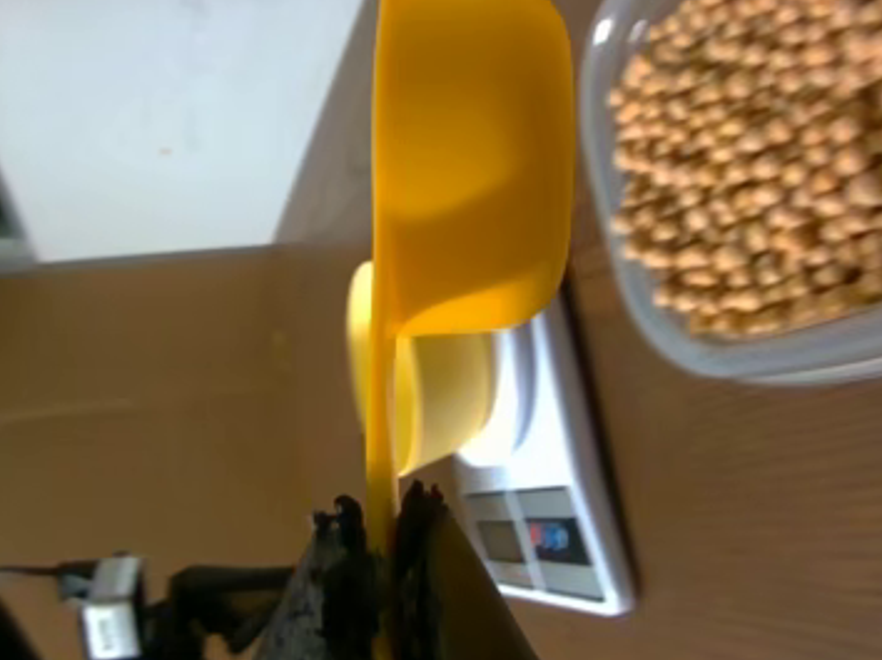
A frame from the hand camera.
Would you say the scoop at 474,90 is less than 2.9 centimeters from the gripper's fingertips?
Nope.

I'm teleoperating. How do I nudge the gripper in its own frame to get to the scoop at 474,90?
1.5 centimeters to the right, then 5.0 centimeters up, then 3.7 centimeters forward.

